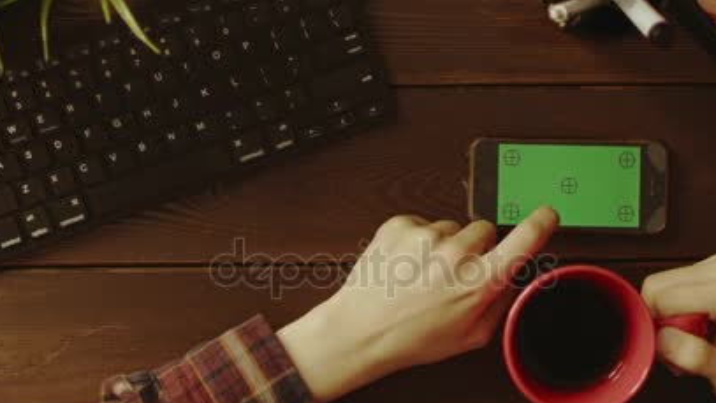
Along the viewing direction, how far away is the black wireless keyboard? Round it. Maybe 31 inches.
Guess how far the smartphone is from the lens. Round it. That's 31 inches.
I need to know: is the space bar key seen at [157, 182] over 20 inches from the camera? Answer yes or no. Yes.
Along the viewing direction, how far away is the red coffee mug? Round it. 28 inches from the camera.
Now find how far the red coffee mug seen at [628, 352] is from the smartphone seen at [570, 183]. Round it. About 5 inches, straight-line.
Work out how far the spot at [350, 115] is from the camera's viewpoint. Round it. Roughly 31 inches.
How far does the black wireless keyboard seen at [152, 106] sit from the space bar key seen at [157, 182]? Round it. It's about 2 inches.
